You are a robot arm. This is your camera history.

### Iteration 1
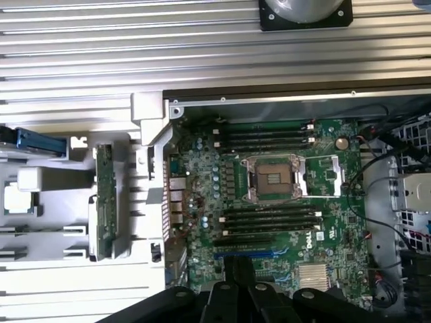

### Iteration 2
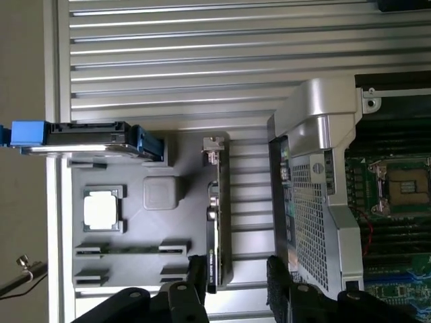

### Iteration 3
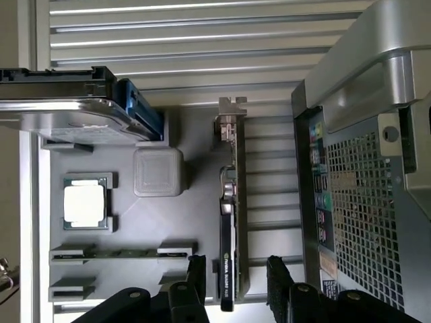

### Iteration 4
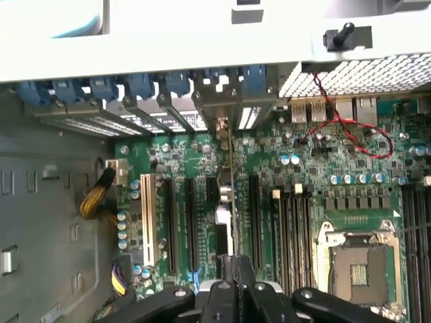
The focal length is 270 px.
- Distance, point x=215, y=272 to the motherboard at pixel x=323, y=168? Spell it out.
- fifteen centimetres
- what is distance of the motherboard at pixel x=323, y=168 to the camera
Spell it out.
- twenty-five centimetres
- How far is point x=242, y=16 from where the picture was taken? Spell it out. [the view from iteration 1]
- forty-six centimetres
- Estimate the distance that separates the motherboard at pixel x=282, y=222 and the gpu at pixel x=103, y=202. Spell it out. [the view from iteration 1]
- twenty-seven centimetres
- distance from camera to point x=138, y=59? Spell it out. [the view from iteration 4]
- eleven centimetres
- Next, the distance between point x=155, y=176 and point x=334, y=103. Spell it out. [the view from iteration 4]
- eighteen centimetres
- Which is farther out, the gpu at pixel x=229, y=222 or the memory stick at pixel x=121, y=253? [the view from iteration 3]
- the memory stick
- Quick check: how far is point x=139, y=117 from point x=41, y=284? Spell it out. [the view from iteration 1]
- thirty-six centimetres
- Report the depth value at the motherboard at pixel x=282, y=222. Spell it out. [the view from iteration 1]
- forty-one centimetres
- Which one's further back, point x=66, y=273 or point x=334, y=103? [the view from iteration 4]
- point x=334, y=103
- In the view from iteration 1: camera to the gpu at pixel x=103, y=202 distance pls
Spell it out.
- thirty-seven centimetres
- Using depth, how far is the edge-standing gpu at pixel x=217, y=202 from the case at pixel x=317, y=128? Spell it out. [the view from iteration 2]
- thirteen centimetres
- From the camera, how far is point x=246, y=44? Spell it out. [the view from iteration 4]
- eleven centimetres
